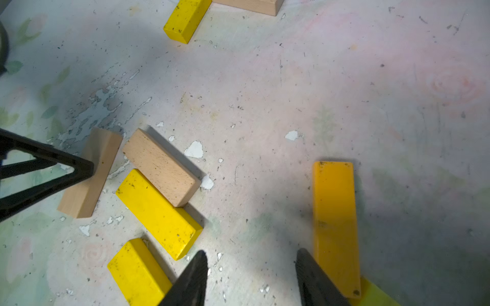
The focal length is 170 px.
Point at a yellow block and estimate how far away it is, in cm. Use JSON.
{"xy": [172, 226], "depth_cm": 15.3}
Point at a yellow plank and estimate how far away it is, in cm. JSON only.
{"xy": [335, 246], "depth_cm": 12.7}
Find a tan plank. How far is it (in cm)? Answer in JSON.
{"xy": [80, 196], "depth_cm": 18.1}
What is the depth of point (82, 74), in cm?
24.3
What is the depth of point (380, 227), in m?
0.137
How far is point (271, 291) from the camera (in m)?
0.141
